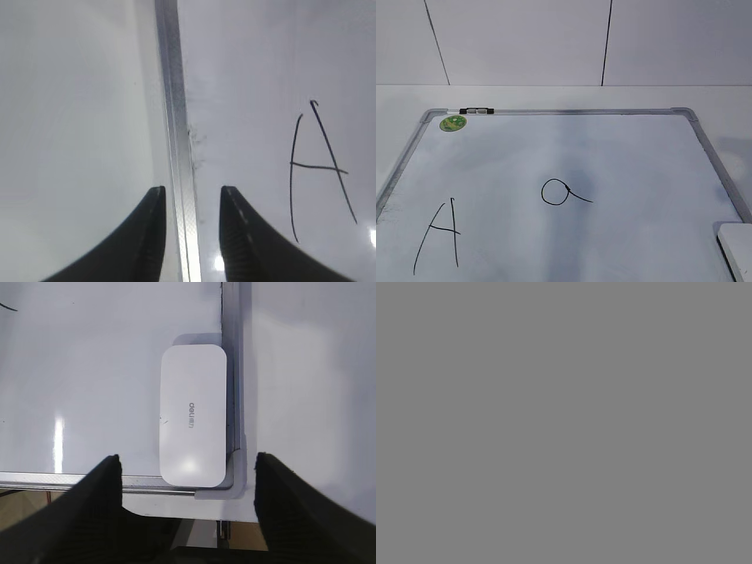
- How far in front of the end effector tip, along its axis, is the eraser at (193, 414)?
A) 5.4 in
B) 3.2 in
- A
- Give me the side offset to the eraser at (193, 414), measured from the fingertips.
- Right 0.3 in.
